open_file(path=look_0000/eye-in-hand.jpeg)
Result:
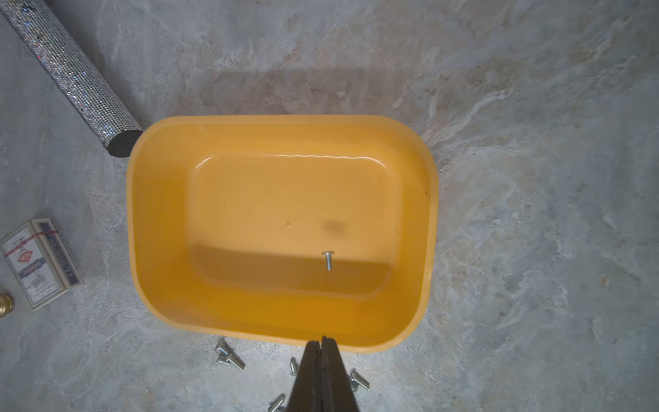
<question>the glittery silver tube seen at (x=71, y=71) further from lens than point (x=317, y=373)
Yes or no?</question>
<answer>Yes</answer>
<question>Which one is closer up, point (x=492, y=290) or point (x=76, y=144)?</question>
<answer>Point (x=492, y=290)</answer>
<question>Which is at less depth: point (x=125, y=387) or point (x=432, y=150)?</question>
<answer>Point (x=432, y=150)</answer>
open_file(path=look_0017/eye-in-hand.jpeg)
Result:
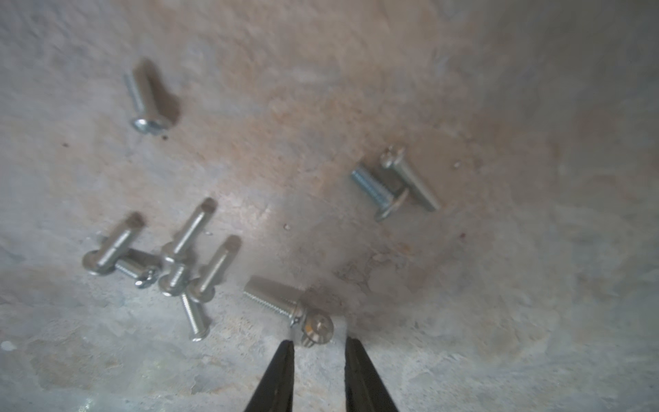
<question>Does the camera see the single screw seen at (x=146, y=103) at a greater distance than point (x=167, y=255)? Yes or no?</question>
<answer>No</answer>
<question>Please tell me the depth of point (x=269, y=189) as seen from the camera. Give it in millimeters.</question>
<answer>About 73 mm</answer>
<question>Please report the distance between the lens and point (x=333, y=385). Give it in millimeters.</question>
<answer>About 113 mm</answer>
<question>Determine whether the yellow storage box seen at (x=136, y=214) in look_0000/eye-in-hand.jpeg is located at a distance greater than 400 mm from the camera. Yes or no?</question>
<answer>No</answer>
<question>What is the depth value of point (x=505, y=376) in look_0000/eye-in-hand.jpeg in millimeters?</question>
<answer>About 227 mm</answer>
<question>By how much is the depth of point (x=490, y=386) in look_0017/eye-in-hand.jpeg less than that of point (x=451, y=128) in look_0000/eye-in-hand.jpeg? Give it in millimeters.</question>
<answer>107 mm</answer>
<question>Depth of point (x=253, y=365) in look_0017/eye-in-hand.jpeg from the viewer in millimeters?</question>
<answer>About 111 mm</answer>
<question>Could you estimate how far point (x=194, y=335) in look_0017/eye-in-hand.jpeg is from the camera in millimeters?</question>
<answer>About 97 mm</answer>
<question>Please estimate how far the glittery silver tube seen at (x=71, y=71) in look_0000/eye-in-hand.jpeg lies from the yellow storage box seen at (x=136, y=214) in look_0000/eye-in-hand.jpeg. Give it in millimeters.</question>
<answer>About 158 mm</answer>
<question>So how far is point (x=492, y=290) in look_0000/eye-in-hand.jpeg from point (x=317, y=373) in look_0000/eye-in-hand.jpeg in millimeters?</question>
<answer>About 223 mm</answer>
